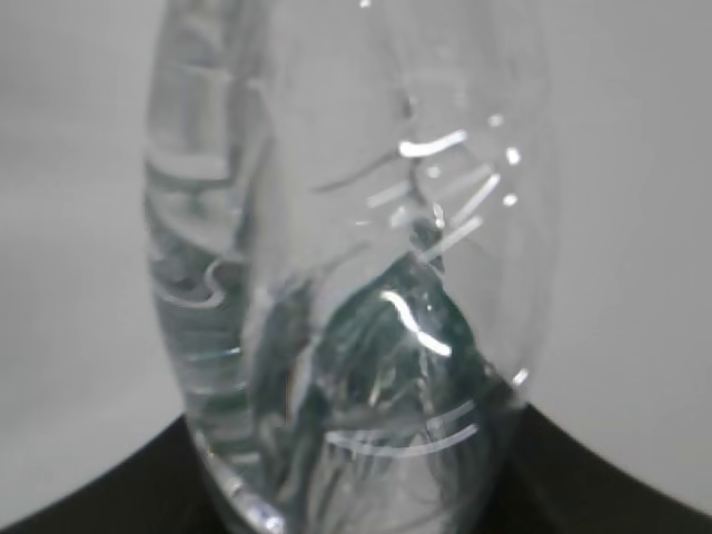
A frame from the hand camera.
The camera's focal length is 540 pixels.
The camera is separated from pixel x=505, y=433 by 83 mm.
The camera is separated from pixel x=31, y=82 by 242 mm.
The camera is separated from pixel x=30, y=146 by 244 mm.
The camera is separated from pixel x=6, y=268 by 236 mm.
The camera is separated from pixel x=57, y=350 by 262 mm.
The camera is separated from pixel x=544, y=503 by 63 mm.
